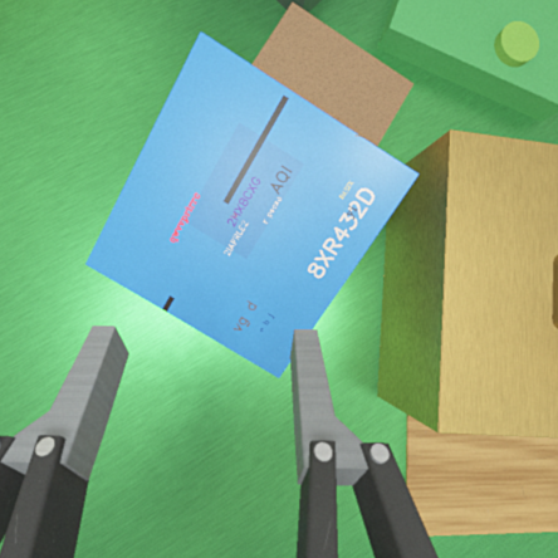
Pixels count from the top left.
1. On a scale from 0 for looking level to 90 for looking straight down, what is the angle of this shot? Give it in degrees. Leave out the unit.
79
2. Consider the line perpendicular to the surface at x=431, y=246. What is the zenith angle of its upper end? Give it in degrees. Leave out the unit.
90
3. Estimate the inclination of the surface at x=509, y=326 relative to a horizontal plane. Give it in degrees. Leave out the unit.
0
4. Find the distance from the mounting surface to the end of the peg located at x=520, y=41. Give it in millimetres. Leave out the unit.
6
